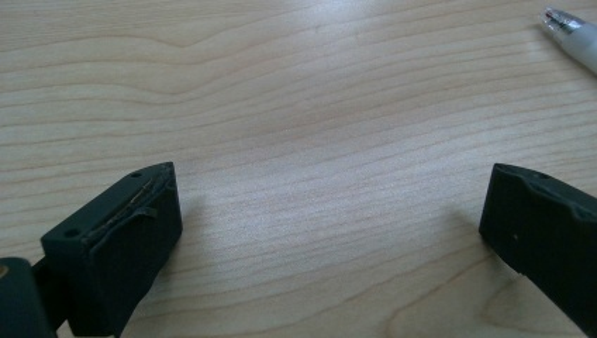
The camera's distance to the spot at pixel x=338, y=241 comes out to 9 cm.
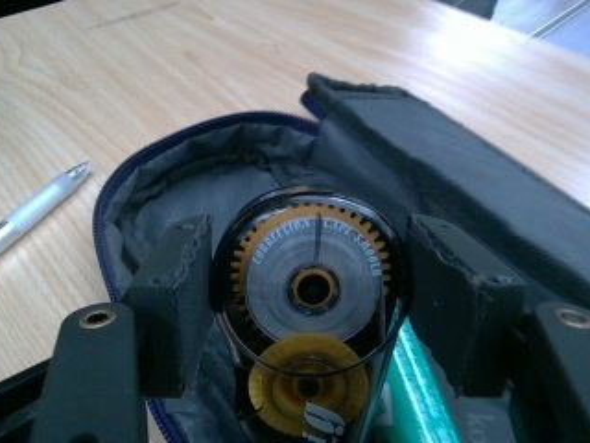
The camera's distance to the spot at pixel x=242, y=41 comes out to 33 cm.
